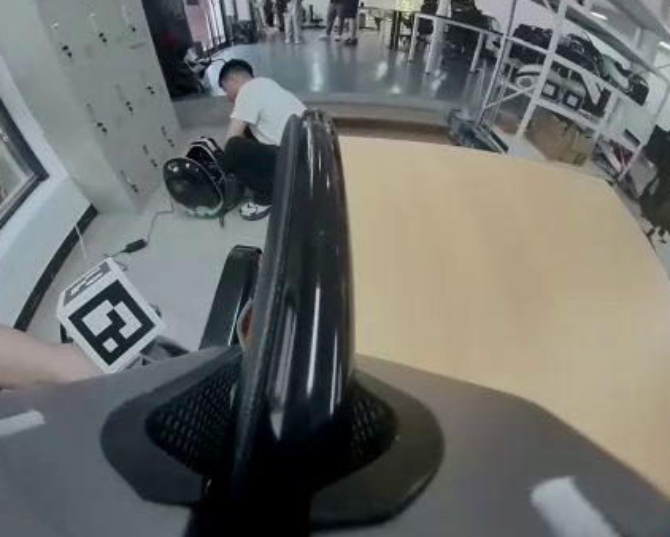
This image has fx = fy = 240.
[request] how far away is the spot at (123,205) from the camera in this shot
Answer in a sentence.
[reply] That's 1151 millimetres.
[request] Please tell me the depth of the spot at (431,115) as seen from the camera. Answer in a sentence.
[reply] The spot at (431,115) sits about 1861 millimetres away.
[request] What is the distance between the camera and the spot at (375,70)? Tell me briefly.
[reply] Maybe 2475 millimetres.
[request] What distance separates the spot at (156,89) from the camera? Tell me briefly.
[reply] Roughly 1094 millimetres from the viewpoint.
